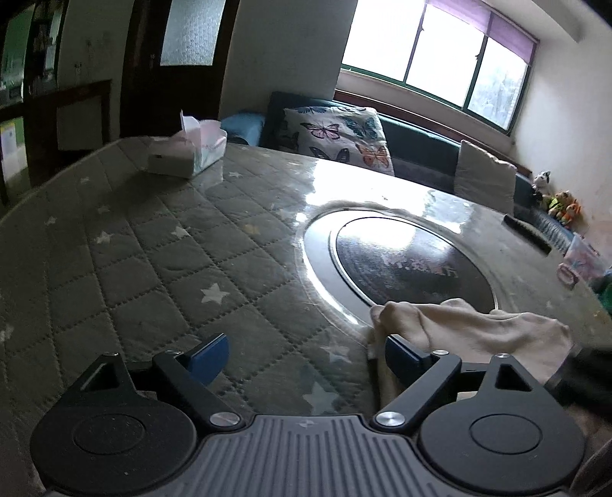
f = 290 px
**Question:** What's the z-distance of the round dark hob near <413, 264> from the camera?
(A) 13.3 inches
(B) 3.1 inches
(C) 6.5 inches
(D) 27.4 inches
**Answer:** A

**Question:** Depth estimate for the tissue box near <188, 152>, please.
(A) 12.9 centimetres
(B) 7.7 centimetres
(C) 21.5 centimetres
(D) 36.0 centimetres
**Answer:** D

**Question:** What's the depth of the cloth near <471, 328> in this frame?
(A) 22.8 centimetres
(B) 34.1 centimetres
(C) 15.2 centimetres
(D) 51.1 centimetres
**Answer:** A

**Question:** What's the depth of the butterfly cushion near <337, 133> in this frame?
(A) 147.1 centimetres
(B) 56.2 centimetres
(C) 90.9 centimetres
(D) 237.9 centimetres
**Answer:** A

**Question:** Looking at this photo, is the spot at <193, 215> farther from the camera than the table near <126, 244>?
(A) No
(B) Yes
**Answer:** B

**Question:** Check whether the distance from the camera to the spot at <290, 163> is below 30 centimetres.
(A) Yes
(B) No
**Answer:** B

